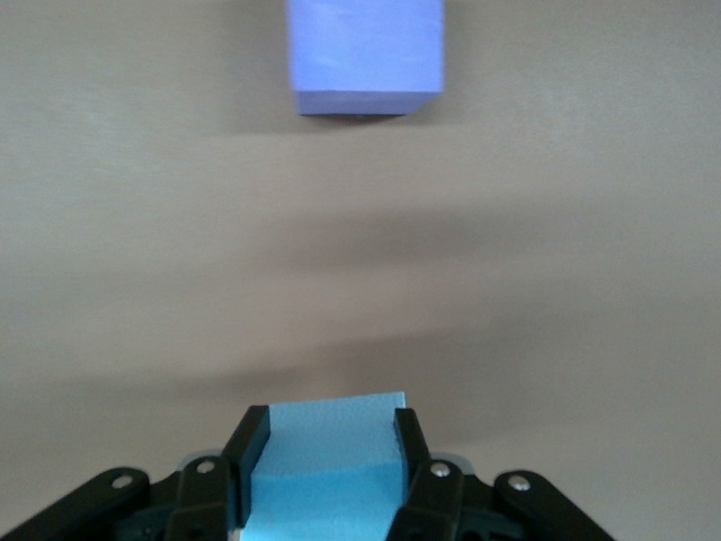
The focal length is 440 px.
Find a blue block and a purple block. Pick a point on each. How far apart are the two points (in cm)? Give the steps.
Blue block: at (327, 468), depth ≈ 12.8 cm
Purple block: at (363, 54), depth ≈ 17.3 cm
Gap in the image plane ≈ 14.5 cm
Depth gap = 17.3 - 12.8 = 4.5 cm
Total distance = sqrt(gap in the image plane^2 + depth gap^2) = sqrt(14.5^2 + 4.5^2) = 15.2 cm
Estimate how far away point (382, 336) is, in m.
0.258
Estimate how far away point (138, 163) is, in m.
0.220
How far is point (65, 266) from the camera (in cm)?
22.5
